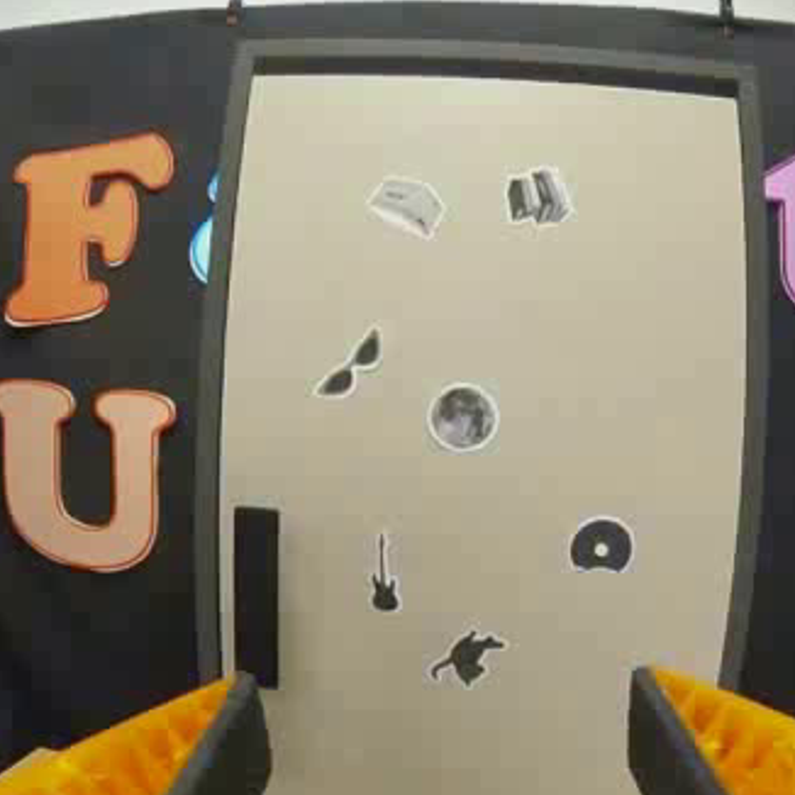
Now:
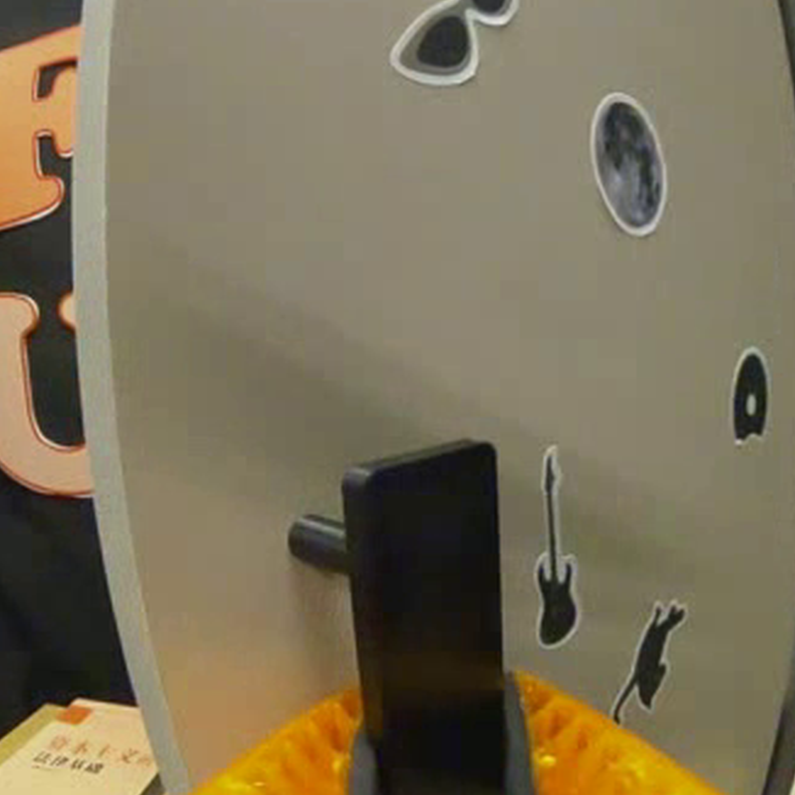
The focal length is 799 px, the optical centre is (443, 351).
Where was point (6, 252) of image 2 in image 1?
[48, 345]
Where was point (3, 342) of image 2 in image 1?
[37, 425]
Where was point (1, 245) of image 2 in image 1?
[43, 338]
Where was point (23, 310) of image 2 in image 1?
[59, 401]
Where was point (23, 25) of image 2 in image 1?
[78, 130]
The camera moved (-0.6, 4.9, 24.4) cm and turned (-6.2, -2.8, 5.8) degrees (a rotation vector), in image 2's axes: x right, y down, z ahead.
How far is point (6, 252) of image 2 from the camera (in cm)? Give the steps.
In image 1: (48, 345)
Lens distortion: too large to triangulate
Depth ≈ 90.6 cm
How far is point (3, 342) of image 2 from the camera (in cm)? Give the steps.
In image 1: (37, 425)
Lens distortion: too large to triangulate
Depth ≈ 90.9 cm
